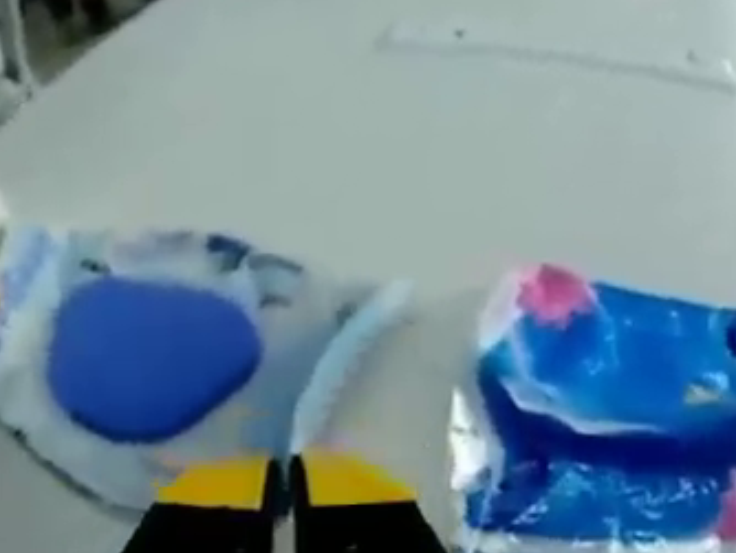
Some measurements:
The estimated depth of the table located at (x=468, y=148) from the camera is 24 centimetres.
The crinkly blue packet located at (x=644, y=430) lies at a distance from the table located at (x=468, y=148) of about 17 centimetres.
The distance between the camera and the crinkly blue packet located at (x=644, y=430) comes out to 11 centimetres.
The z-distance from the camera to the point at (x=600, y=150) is 22 centimetres.
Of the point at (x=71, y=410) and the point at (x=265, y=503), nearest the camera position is the point at (x=265, y=503).
